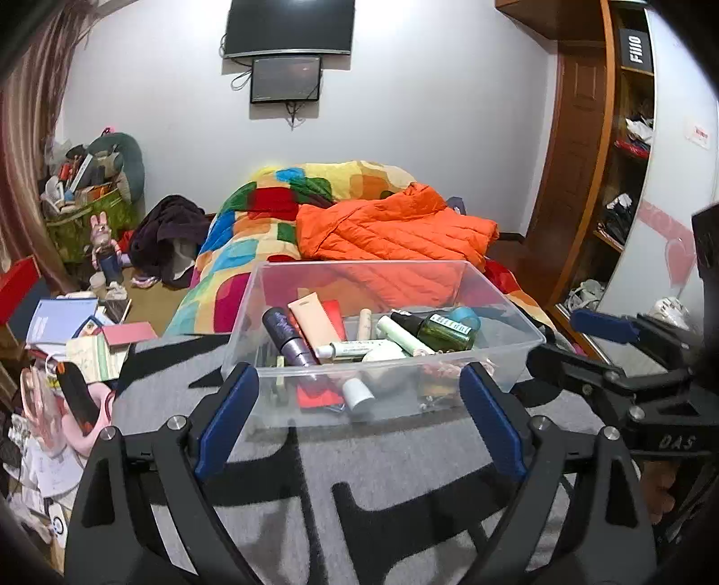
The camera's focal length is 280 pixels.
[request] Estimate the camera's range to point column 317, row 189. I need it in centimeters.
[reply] 85.2
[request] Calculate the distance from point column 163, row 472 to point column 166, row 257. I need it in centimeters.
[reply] 96.6
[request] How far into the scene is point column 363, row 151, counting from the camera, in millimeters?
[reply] 1605
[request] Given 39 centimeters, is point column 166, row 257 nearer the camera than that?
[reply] nope
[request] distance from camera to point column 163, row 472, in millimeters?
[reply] 42
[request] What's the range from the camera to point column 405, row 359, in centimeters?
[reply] 17.9
